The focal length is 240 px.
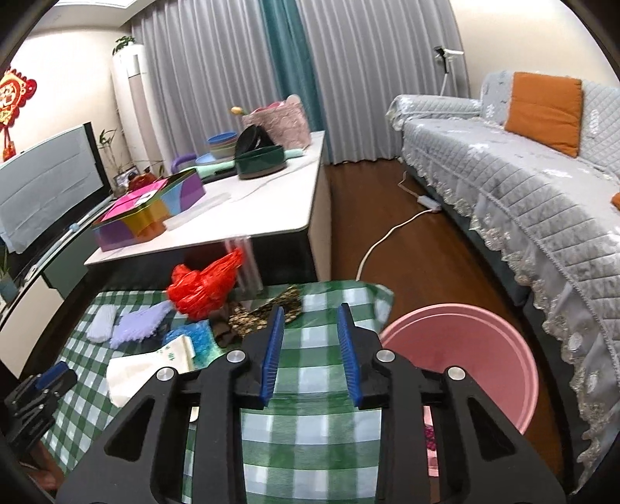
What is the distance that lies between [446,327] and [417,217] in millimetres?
863

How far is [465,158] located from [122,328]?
106.0cm

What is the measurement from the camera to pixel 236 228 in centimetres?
34.8

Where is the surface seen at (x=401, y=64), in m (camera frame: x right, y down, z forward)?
(0.787, -1.638, 1.445)

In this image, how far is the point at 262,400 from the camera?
2.47 inches

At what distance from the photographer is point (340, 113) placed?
1793mm

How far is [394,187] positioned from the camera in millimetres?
1415

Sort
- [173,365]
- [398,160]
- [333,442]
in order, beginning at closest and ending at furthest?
[333,442]
[173,365]
[398,160]

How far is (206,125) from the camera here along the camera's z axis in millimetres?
1856

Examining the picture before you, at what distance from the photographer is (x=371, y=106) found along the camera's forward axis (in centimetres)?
171.2

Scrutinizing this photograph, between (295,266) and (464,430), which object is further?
(295,266)

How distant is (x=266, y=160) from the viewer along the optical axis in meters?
0.562

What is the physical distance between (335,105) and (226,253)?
1.944m

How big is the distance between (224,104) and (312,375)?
2.263 meters

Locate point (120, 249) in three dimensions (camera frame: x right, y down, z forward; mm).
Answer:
(-416, -11, 402)

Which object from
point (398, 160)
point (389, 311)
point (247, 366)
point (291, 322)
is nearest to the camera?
point (247, 366)

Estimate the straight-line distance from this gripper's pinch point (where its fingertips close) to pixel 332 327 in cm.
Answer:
17.4

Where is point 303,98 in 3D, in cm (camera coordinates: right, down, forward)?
(-5.1, -129.1, 166.4)

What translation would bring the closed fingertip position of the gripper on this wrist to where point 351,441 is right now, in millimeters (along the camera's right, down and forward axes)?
(38, 138, 41)

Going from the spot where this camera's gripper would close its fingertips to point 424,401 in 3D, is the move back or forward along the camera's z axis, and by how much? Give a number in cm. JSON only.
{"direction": "back", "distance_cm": 7.1}

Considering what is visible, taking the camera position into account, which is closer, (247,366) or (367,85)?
(247,366)

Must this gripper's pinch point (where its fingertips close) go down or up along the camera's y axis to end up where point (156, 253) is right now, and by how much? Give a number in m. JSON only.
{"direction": "up", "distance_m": 0.039}

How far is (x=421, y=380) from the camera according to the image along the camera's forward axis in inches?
2.45

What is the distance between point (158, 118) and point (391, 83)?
2.088 m

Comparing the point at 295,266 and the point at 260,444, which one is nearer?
the point at 260,444

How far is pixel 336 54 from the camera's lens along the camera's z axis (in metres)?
1.464

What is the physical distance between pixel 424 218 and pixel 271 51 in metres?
1.815
